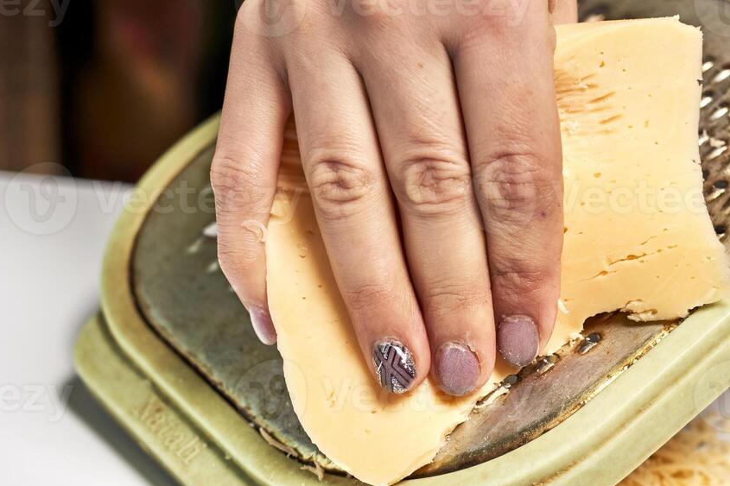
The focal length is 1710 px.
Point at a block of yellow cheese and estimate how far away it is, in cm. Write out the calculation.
Pixel: (600, 243)
Edges: (295, 410), (700, 94)
Size in the image = sqrt((700 - 295)^2 + (410 - 94)^2) = 514 px
Real size ≈ 11.1 cm
Depth = focal length * real size / size in the image = 1710 * 11.1 / 514 = 36.9 cm
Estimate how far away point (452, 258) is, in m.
0.361
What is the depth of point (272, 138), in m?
0.376
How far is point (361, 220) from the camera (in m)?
0.361
